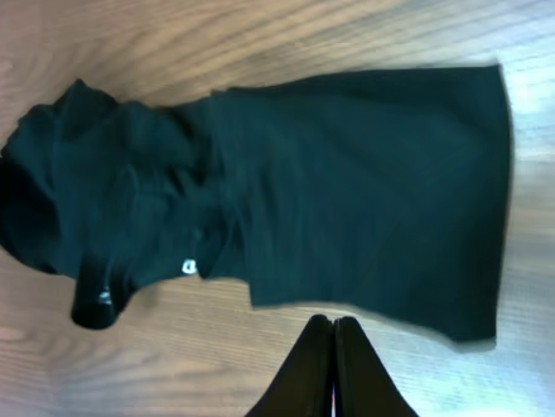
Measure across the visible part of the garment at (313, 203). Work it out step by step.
Real size ≈ 35.9 cm
Endpoints: (4, 203), (506, 203)
Apparent size = 506 − 4 = 502 px
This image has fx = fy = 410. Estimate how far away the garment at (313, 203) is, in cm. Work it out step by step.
Distance from the camera = focal length × real size / apparent size = 410 × 35.9 / 502 = 29.3 cm
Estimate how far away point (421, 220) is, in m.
0.264
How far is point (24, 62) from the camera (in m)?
0.408
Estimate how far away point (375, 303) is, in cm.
28.1
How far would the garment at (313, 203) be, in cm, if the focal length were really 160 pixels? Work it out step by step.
Distance from the camera = focal length × real size / apparent size = 160 × 35.9 / 502 = 11.4 cm
